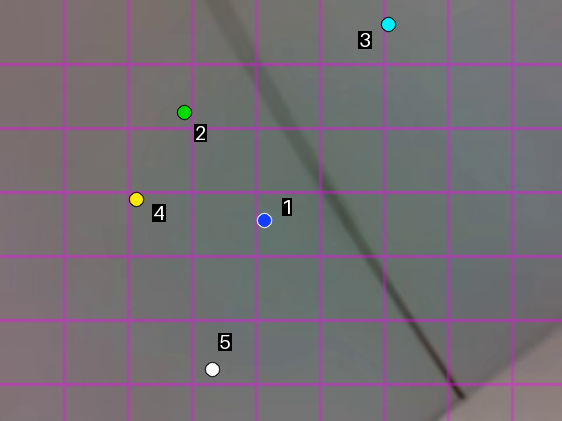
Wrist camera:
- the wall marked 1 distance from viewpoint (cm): 46.3
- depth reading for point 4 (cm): 43.6
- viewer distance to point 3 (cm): 43.4
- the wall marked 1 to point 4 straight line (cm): 10.9
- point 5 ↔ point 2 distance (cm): 23.0
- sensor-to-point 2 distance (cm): 42.9
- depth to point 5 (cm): 48.6
